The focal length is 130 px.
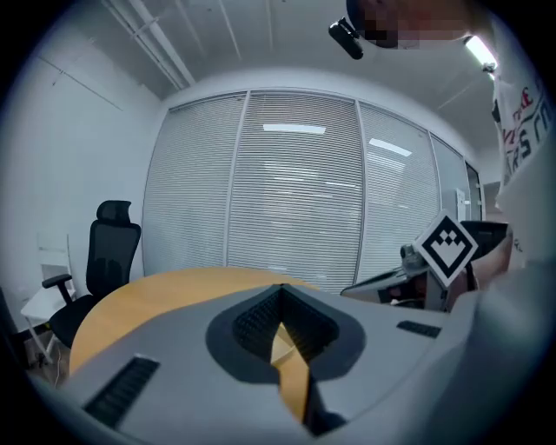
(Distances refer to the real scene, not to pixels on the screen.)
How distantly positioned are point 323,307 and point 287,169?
2.957ft

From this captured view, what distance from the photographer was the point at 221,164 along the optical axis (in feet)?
2.901

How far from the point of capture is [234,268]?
0.829m

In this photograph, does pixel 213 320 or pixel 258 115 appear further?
pixel 258 115

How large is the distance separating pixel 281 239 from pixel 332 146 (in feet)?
2.518

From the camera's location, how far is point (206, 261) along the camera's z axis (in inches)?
35.78

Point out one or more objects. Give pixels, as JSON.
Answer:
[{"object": "tabletop", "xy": [166, 295]}]

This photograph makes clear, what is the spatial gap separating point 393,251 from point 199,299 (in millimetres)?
1262

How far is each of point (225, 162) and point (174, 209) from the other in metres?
0.577

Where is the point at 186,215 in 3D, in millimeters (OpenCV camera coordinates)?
(-727, -67, 904)

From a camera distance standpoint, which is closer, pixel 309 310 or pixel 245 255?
pixel 309 310

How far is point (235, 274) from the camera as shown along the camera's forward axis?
72.1 cm

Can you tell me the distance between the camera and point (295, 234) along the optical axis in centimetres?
86.9

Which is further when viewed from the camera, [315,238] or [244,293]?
[315,238]

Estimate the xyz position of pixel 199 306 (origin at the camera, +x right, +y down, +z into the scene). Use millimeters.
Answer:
(-49, 51, 65)

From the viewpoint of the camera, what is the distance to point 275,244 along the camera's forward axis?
879mm

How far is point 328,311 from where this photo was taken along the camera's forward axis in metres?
0.063

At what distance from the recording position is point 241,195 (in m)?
0.882
